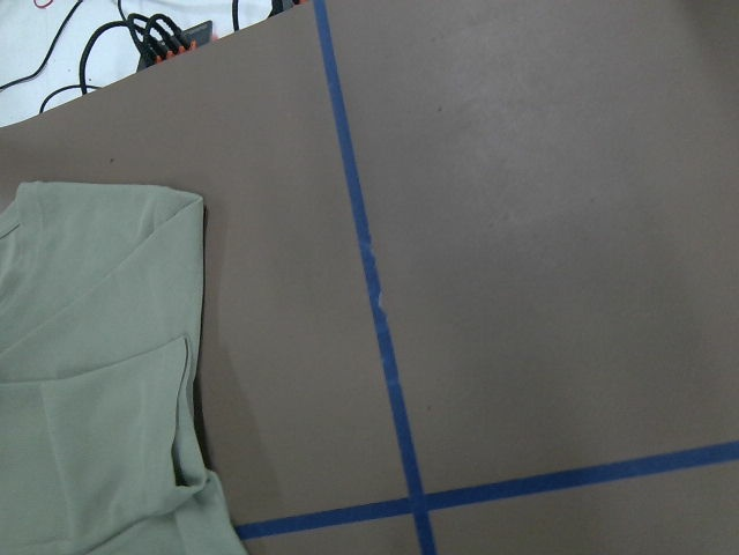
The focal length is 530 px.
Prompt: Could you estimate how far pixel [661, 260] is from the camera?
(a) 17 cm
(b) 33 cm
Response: b

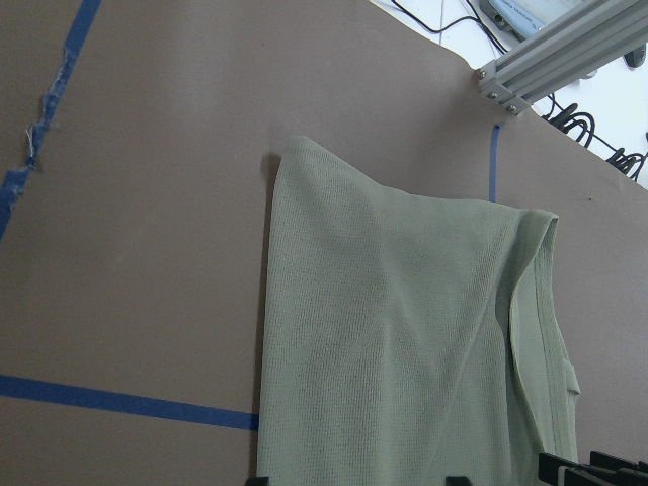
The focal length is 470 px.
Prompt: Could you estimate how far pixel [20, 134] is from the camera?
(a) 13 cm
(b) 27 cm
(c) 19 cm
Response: b

